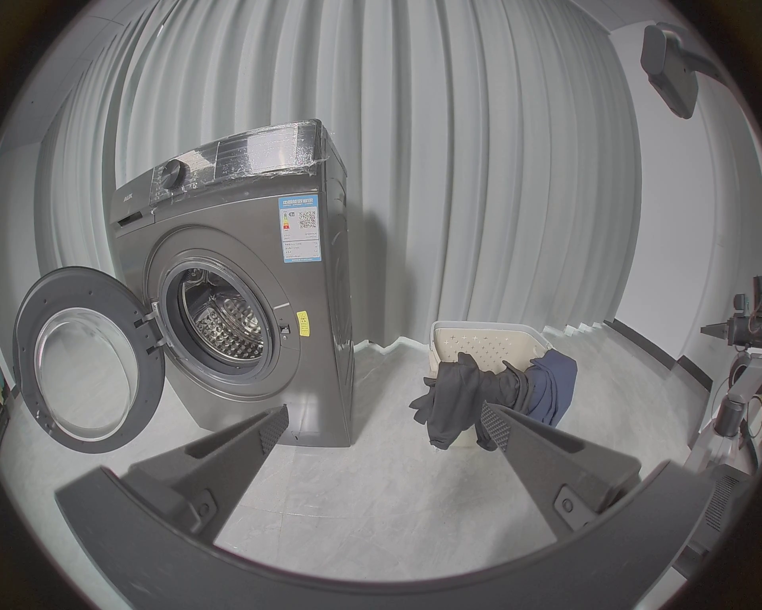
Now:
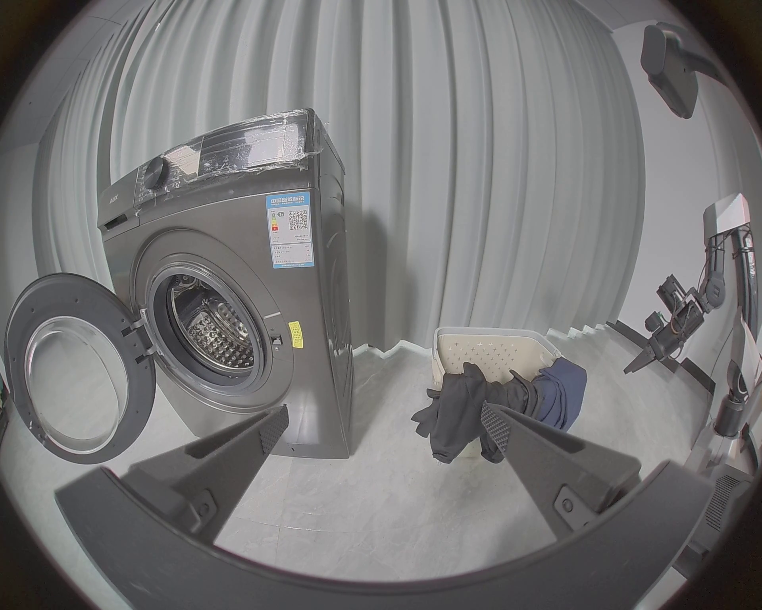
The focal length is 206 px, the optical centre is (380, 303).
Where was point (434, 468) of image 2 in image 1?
[431, 457]
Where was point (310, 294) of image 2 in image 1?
[317, 286]
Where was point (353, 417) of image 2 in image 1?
[354, 409]
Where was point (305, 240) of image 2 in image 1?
[313, 237]
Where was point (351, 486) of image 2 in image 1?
[352, 473]
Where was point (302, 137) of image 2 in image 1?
[311, 146]
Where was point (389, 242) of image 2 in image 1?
[389, 241]
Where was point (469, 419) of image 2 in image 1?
[463, 405]
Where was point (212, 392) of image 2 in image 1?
[220, 382]
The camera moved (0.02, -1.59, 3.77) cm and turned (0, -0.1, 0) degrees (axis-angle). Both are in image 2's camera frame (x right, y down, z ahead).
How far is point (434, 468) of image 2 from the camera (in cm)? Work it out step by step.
Same point in image 1: (431, 457)
Lens distortion: too large to triangulate
Depth ≈ 52.0 cm
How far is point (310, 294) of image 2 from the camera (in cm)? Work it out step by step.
Same point in image 1: (317, 286)
Lens distortion: small
With the camera's turn undone = (317, 286) rotated by (0, 0.1, 0) degrees = (317, 286)
Parallax in y = 286 - 294 = -8 px, too small to triangulate
Depth ≈ 32.3 cm
